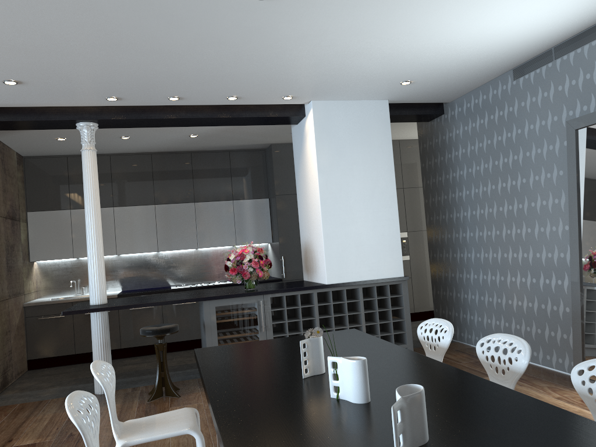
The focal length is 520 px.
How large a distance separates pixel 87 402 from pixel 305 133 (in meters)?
4.41

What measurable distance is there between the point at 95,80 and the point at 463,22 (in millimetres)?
3149

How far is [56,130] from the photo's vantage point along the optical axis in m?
6.19

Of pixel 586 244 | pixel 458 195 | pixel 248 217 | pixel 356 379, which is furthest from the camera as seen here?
pixel 248 217

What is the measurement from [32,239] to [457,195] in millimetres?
5917

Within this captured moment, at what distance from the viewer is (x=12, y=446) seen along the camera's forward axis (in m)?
4.05

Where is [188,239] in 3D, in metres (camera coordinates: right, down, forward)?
(-1.69, 0.25, 7.98)

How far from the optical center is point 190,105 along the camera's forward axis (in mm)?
5733

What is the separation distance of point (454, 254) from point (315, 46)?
3459mm

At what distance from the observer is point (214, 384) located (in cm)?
259

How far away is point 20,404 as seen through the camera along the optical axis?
5.29 meters

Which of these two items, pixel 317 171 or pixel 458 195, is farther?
pixel 458 195

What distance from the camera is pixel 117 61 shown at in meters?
4.20

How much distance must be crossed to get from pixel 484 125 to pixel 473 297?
2023mm

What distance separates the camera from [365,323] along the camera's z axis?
19.4 feet

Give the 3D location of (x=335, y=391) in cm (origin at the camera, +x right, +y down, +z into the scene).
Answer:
(17, 75, 230)

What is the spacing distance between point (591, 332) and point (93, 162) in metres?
5.06

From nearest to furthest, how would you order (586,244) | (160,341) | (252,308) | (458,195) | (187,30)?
(187,30) → (586,244) → (160,341) → (252,308) → (458,195)

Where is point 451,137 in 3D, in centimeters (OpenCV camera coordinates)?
(190, -107, 640)

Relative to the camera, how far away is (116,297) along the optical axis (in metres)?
7.26

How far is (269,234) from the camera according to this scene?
8306 millimetres

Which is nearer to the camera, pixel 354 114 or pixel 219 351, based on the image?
pixel 219 351
